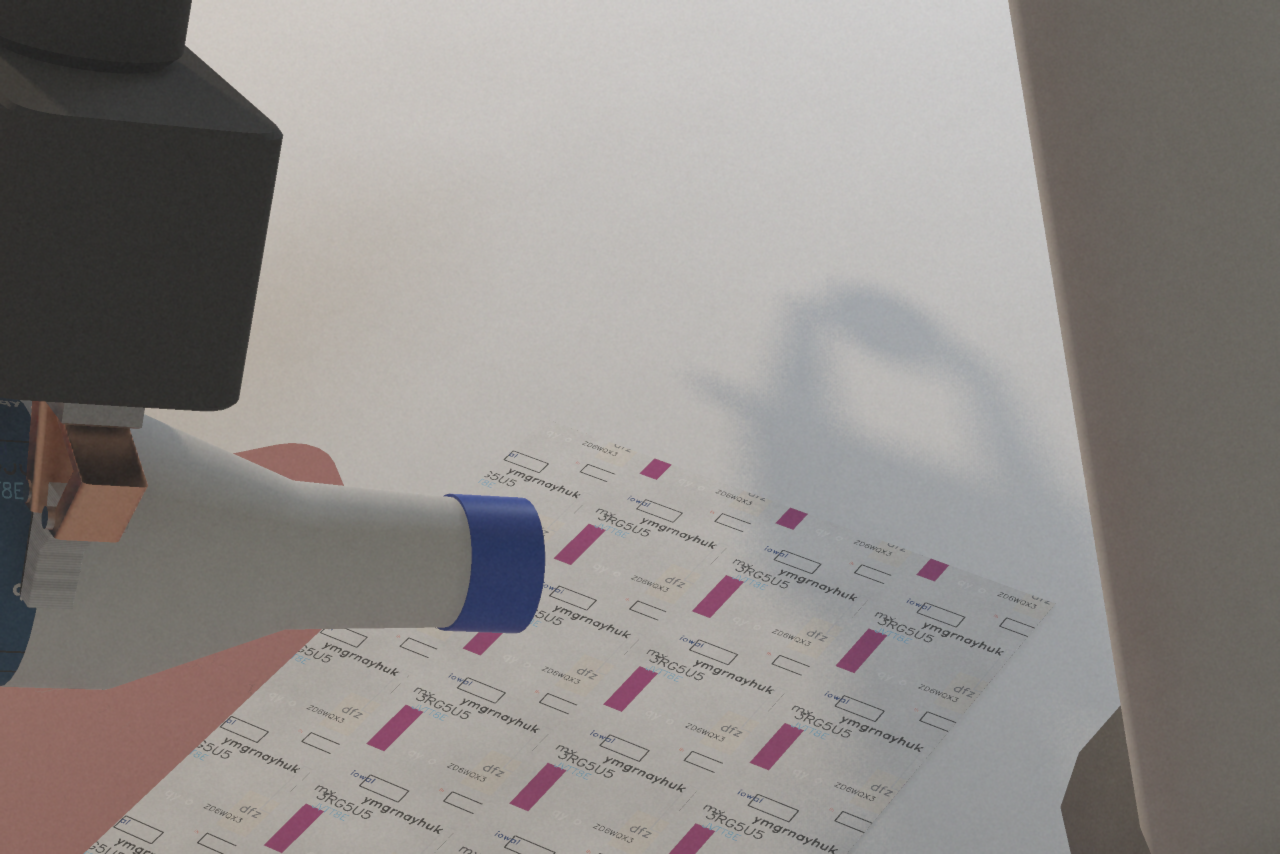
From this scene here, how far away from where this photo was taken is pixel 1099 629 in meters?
1.302

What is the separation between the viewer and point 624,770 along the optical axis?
124.8 centimetres

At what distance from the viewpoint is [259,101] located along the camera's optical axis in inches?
62.45

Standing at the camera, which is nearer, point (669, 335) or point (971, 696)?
point (971, 696)

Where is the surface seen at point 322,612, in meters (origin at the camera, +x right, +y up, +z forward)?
(-0.067, -0.039, 0.807)

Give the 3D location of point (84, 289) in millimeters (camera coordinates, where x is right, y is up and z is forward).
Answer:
(-104, 26, 716)

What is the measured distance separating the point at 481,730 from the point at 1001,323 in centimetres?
29.9

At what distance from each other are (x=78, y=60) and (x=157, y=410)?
2.227ft

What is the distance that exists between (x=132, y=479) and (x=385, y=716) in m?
0.555

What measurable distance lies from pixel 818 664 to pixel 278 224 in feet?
1.123

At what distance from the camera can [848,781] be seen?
1242 millimetres

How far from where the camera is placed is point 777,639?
1.300 metres

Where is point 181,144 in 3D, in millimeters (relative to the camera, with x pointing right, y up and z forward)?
(-86, 53, 713)

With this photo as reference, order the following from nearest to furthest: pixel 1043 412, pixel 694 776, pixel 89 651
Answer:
pixel 89 651 → pixel 694 776 → pixel 1043 412

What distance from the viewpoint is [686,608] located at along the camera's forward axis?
4.313 feet

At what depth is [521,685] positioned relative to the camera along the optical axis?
1284 mm

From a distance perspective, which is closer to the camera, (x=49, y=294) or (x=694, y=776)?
(x=49, y=294)

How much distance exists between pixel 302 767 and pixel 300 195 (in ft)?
1.131

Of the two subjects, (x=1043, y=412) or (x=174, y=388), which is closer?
(x=174, y=388)

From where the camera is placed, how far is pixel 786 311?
1457mm

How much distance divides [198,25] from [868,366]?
37.7 centimetres

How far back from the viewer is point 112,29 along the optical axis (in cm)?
74.0

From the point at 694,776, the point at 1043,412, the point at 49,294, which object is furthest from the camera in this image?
the point at 1043,412
